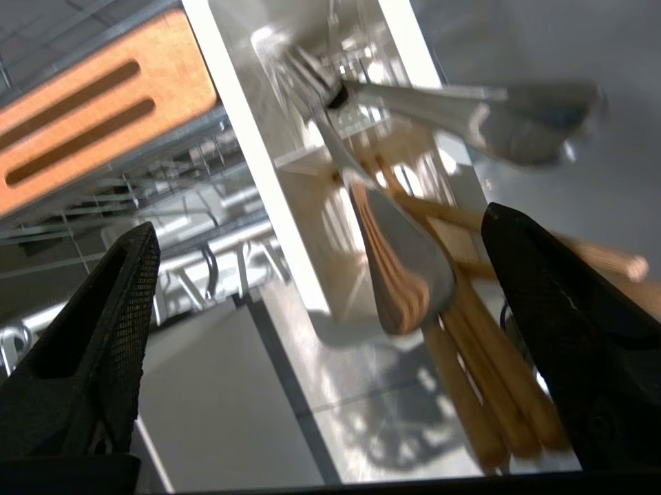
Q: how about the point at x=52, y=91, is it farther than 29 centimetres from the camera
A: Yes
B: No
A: B
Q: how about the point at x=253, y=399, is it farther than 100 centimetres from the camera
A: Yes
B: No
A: B
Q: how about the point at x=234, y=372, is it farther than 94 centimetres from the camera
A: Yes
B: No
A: B
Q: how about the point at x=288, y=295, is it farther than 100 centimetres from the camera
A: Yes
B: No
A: B
